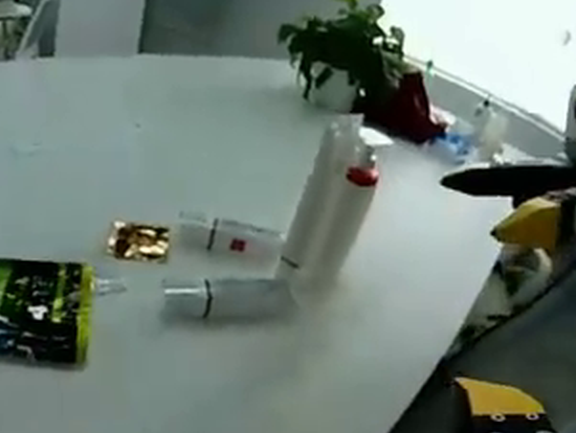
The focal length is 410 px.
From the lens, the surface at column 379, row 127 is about 114.9 centimetres away.
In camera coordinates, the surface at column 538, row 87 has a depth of 198.0 centimetres.
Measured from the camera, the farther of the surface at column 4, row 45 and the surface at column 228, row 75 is the surface at column 4, row 45.
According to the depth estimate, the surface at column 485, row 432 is 8.1 centimetres from the camera.
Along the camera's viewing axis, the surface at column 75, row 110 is 67.4 centimetres out.
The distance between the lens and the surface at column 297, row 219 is 39.0 centimetres.
